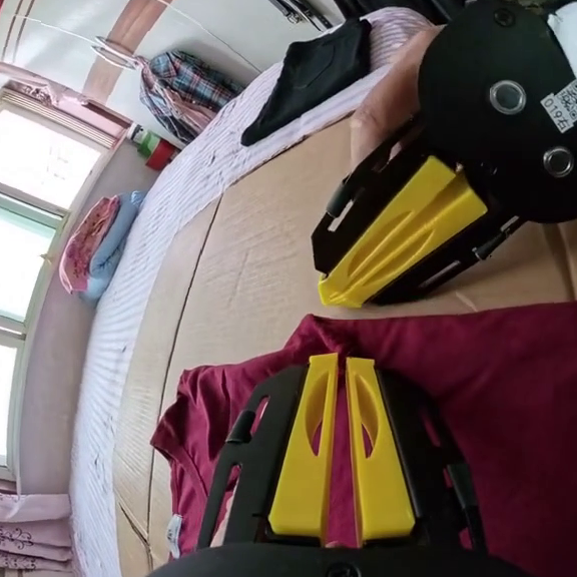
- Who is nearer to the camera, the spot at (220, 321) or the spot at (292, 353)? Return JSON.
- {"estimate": "spot at (292, 353)"}
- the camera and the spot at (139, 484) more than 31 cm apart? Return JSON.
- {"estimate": true}
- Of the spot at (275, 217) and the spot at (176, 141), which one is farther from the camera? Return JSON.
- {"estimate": "spot at (176, 141)"}
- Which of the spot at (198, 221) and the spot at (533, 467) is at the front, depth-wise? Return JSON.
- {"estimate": "spot at (533, 467)"}
